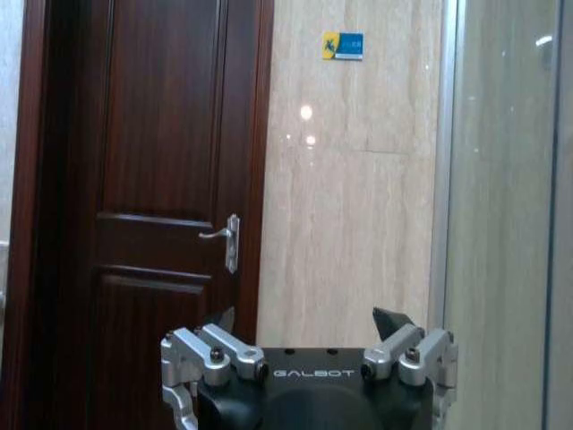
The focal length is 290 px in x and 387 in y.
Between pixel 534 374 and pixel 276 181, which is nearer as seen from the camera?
pixel 534 374

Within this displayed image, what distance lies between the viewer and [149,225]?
1.025 meters

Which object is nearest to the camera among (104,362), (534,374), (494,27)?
(534,374)

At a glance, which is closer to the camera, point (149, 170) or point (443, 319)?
point (443, 319)

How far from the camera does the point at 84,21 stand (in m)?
1.068

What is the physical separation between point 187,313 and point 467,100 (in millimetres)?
1023

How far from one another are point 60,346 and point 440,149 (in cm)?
138.5

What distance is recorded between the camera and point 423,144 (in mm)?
874

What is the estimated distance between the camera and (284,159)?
90.1 cm

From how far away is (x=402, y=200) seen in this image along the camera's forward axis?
2.862ft

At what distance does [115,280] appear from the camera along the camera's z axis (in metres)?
1.027

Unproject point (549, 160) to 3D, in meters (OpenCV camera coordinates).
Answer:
(0.437, -0.073, 0.483)

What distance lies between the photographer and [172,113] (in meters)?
1.038

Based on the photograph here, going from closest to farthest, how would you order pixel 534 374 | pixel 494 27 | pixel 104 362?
pixel 534 374
pixel 494 27
pixel 104 362

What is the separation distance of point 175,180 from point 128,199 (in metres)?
0.184

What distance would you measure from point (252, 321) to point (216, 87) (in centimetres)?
62.5

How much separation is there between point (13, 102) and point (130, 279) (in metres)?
0.596

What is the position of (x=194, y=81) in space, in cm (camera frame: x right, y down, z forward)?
(-34.4, -37.2, 103.7)

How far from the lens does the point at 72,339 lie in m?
1.031

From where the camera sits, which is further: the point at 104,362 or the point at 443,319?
the point at 104,362

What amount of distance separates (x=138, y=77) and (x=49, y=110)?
297mm

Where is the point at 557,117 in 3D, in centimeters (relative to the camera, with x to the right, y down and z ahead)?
(43.5, -12.3, 46.8)

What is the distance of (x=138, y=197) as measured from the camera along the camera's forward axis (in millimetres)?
1033
